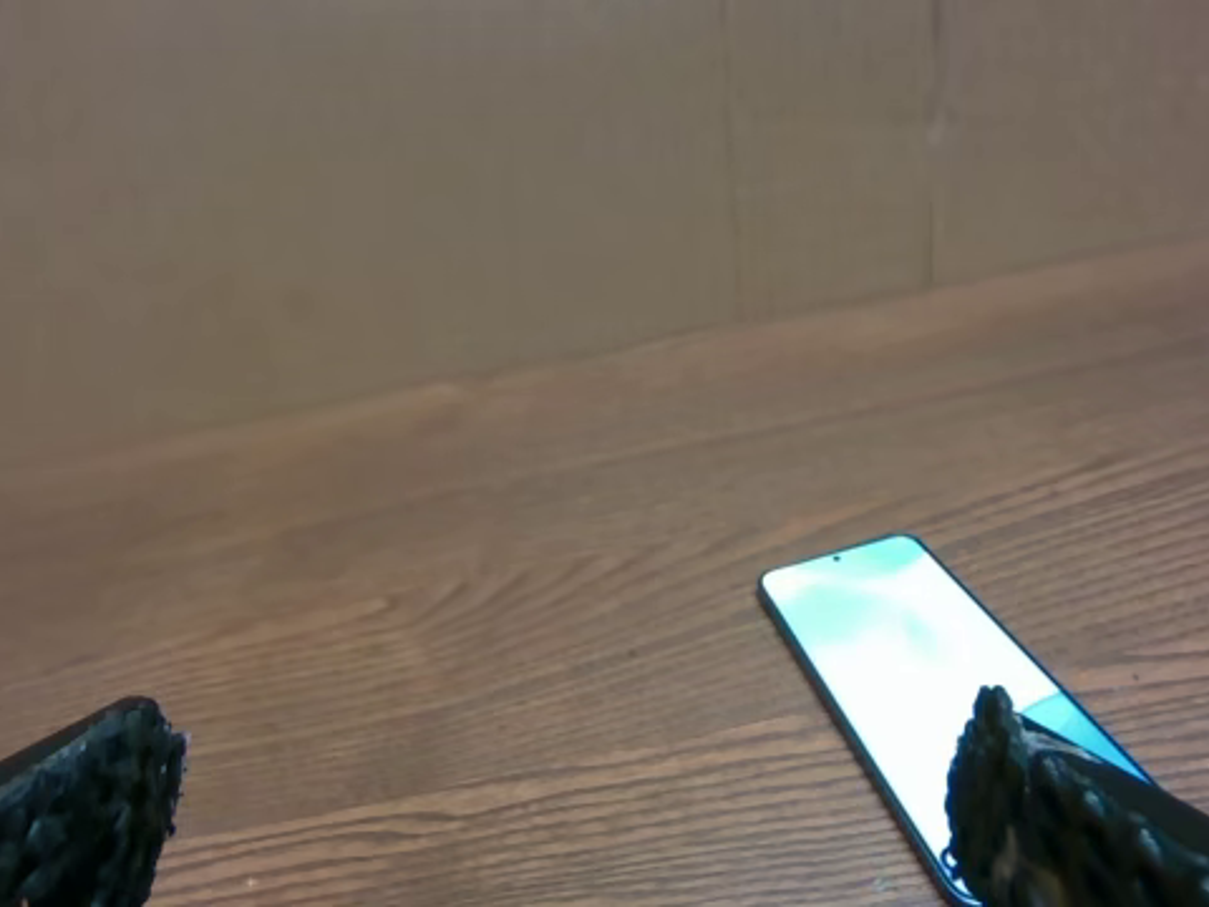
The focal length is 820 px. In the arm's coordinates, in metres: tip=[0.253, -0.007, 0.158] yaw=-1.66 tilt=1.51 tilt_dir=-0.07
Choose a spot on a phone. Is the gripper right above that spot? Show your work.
Phone: pixel (902, 643)
Spot straight below the gripper: below the image
Gap right in the image ≈ 0.101 m
Gap up in the image ≈ 0.172 m
Image right, in the arm's axes = (cos(yaw), sin(yaw)) = (cos(-1.66), sin(-1.66)) = (-0.089, -0.996)
Image up, in the arm's axes = (-sin(yaw), cos(yaw)) = (0.996, -0.089)
Move = gap right * image right + gap up * image up = 0.101 * (-0.089, -0.996) + 0.172 * (0.996, -0.089) = (0.162, -0.116) m
Goal = tip + move = (0.253, -0.007) + (0.162, -0.116) = (0.415, -0.123) m
Length of the move = sqrt(0.162^2 + (-0.116)^2) = 0.199 m
Lined up (within 0.02 m)? 0.199 >= 0.02, so no
